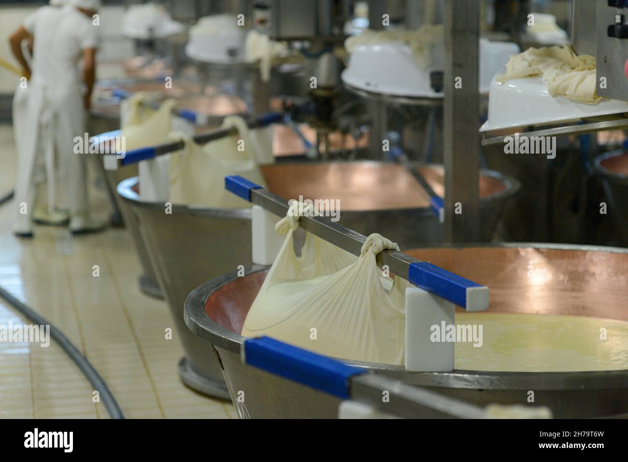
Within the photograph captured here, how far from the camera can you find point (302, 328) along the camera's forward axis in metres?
1.98

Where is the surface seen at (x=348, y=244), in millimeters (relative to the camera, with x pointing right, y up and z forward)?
(74, -28, 1944)

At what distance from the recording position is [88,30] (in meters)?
5.42

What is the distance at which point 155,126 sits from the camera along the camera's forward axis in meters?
4.41

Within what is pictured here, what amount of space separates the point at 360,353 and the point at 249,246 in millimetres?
1254

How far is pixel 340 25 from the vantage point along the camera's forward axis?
405 centimetres

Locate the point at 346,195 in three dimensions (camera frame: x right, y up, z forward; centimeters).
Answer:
(14, 15, 391)

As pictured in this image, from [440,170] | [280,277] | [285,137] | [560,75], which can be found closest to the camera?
[560,75]

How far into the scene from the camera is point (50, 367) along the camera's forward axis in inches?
139

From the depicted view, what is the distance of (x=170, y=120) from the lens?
4508mm

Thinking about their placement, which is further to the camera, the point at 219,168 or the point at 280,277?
the point at 219,168

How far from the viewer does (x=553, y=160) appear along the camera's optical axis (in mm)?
4672

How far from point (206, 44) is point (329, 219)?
381 centimetres

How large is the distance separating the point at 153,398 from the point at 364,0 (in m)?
6.88

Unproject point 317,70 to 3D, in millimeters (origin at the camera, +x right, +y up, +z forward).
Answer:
(17, 736, 4090)

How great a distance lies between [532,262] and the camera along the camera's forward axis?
2496mm

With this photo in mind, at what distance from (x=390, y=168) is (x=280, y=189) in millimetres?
494

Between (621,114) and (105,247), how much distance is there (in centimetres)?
425

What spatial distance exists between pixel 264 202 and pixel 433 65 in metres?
1.04

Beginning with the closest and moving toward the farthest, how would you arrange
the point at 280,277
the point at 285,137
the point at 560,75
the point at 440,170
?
the point at 560,75 → the point at 280,277 → the point at 440,170 → the point at 285,137

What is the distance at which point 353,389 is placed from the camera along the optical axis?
1215mm

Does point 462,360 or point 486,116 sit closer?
point 462,360

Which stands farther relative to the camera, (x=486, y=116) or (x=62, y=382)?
(x=486, y=116)
